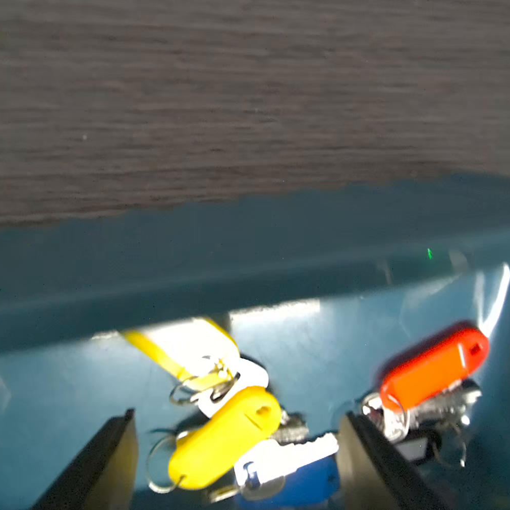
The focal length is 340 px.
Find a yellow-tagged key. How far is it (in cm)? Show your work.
Pixel: (207, 453)
Endpoints: (172, 480), (275, 398)
Span in the image = sqrt((275 - 172)^2 + (480 - 398)^2) = 132 px
Actual span ≈ 4.8 cm
Depth = focal length * actual span / span in the image = 340 * 4.8 / 132 = 12.4 cm
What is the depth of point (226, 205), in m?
0.10
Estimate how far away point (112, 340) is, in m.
0.11
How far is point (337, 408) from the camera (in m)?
0.14
